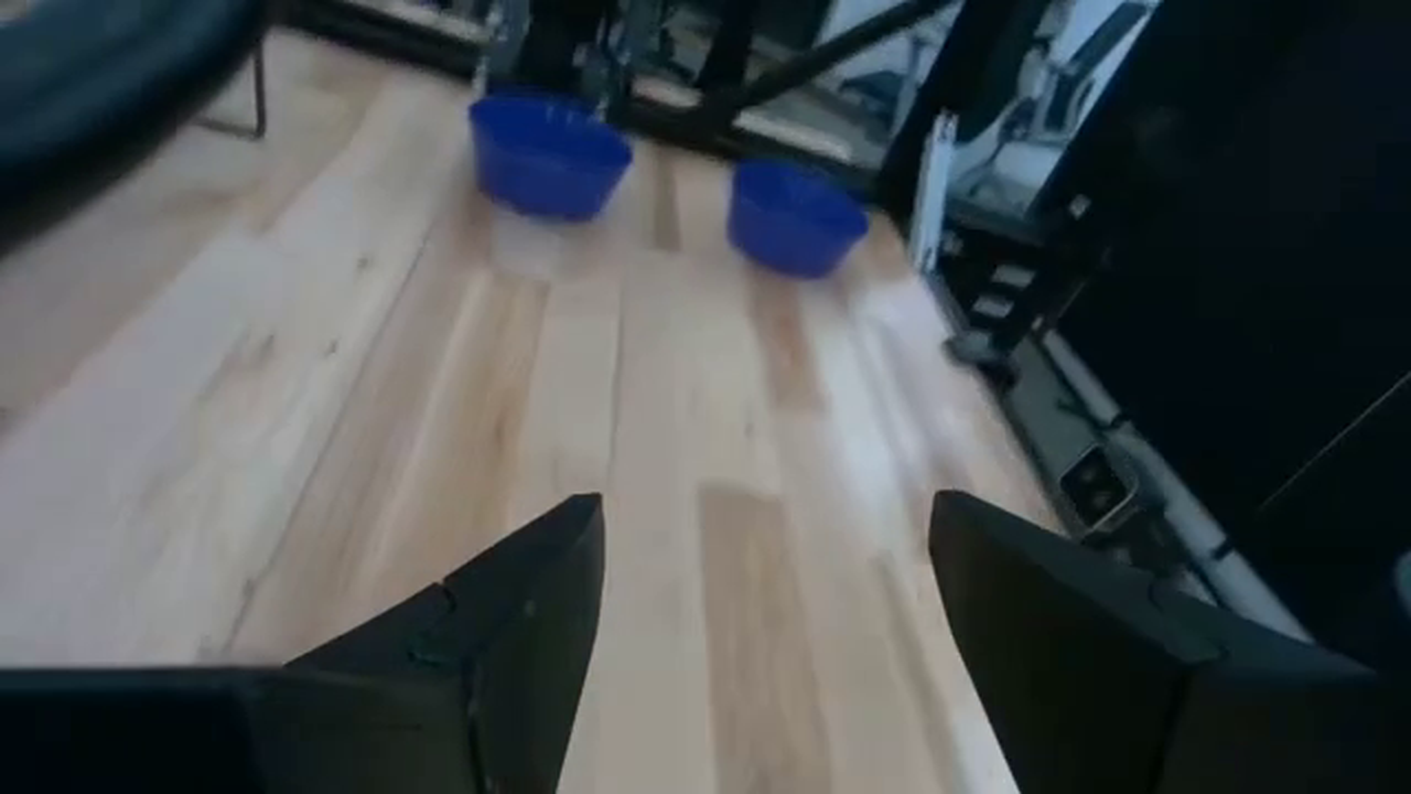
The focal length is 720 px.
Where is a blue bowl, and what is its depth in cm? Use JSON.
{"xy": [552, 129], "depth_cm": 55.4}
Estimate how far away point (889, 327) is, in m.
0.56
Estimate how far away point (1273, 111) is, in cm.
209.0
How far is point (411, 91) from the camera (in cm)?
59.8
